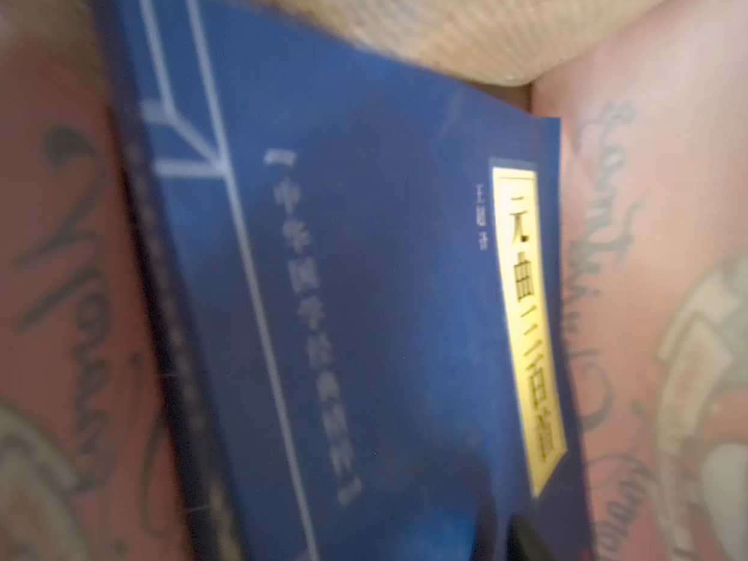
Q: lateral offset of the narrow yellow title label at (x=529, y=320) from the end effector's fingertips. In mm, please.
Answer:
Looks like 36 mm to the right.
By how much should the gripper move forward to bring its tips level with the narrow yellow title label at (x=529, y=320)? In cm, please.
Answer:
I'd say 3.9 cm.
